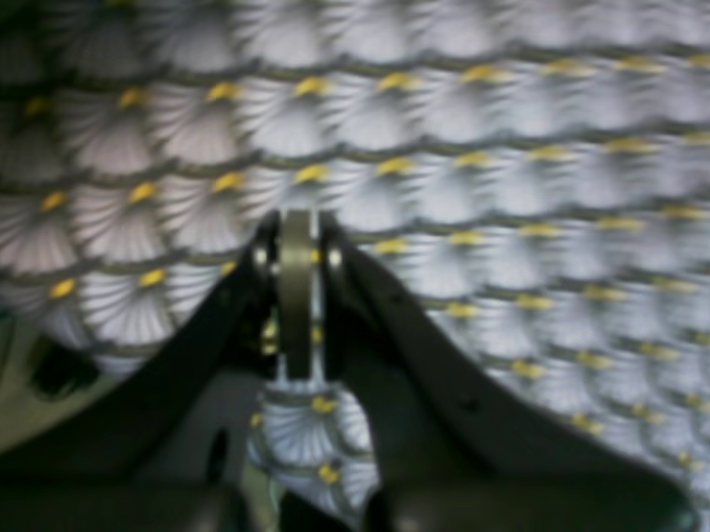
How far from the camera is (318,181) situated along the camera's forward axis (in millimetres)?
129

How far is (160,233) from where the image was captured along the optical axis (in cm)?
12.1

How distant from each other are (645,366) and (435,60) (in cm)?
14.6

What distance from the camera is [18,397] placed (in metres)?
0.71

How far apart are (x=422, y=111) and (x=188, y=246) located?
0.283ft

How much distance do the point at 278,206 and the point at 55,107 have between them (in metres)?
0.07

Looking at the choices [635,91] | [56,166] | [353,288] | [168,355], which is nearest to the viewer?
[168,355]

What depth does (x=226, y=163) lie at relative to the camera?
122 millimetres

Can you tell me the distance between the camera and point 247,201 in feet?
0.41

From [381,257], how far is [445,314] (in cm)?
3.2

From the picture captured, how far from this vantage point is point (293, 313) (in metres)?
0.10

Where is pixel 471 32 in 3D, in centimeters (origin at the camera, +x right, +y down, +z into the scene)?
(3.6, -7.4, 13.3)

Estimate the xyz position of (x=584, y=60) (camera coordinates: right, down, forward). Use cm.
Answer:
(7.7, -6.9, 14.5)

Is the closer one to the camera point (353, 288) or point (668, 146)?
point (353, 288)

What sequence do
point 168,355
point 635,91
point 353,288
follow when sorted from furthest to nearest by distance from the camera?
point 635,91
point 353,288
point 168,355

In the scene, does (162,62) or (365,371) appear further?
(162,62)

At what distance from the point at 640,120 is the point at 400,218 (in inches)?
3.65

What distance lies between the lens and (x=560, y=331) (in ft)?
0.53

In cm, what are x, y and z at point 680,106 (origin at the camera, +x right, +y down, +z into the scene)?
(11.3, -5.6, 15.4)

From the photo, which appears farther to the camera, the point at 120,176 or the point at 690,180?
the point at 690,180

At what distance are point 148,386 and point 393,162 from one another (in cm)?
10.0

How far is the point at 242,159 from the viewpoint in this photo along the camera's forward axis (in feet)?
0.40

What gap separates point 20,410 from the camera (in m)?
0.72
